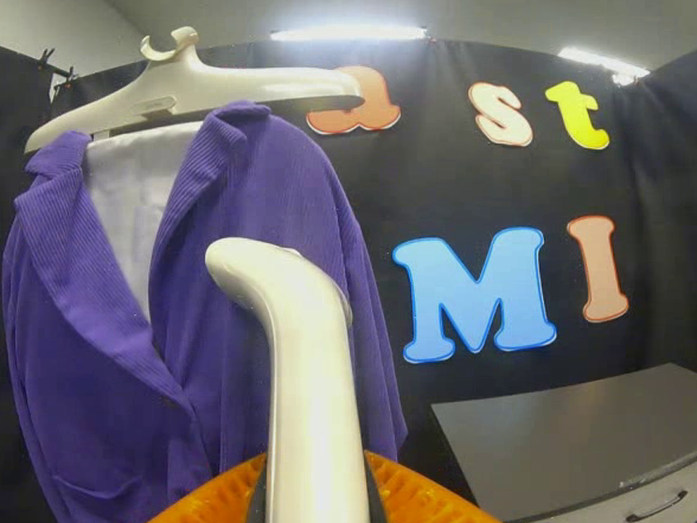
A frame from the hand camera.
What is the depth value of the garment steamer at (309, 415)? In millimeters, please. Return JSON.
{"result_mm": 114}
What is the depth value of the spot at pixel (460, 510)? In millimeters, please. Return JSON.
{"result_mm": 82}
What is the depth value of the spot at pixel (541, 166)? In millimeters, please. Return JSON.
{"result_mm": 906}
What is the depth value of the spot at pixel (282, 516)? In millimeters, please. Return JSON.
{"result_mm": 83}
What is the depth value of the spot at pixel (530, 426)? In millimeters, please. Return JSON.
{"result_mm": 451}
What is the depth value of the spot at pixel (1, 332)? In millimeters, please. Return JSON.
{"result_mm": 606}
